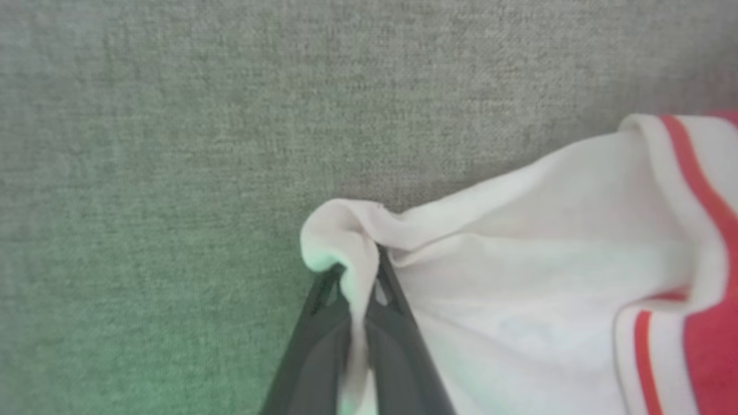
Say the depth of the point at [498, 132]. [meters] 0.10
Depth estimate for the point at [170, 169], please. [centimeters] 9
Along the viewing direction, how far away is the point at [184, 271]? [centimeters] 9
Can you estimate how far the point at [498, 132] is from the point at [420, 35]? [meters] 0.03
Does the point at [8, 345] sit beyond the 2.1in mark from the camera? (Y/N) Y
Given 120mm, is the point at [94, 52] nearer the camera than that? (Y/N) Y
